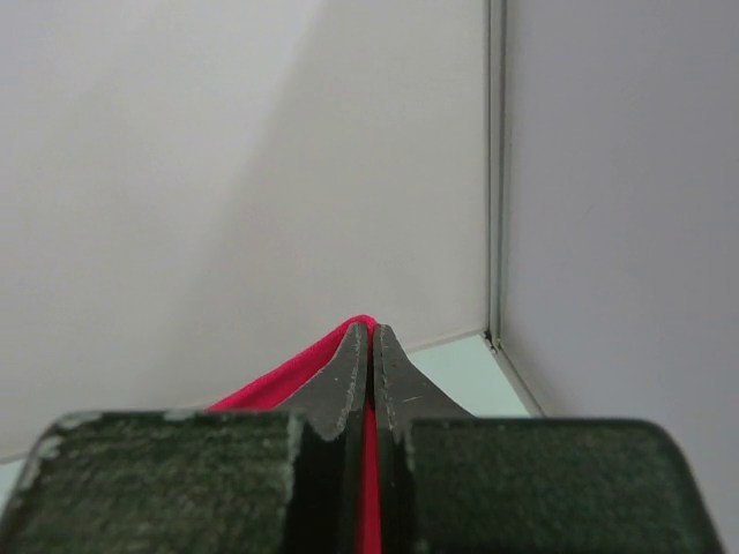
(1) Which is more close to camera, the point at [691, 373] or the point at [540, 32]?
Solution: point at [691, 373]
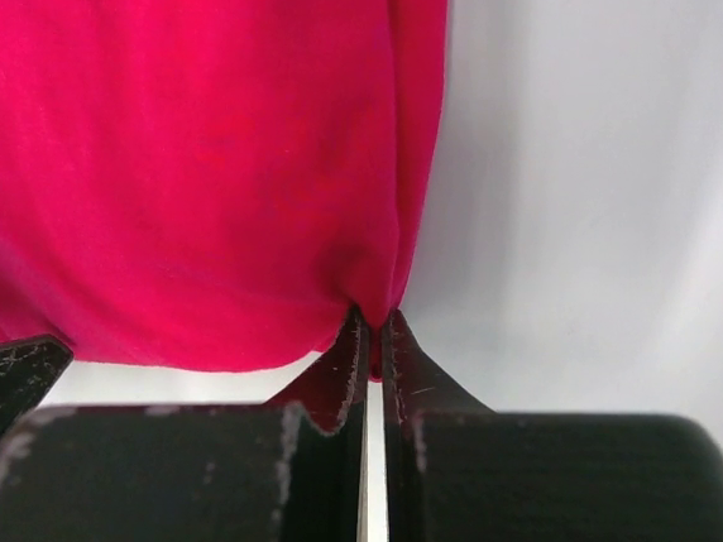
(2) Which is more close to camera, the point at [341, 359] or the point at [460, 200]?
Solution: point at [341, 359]
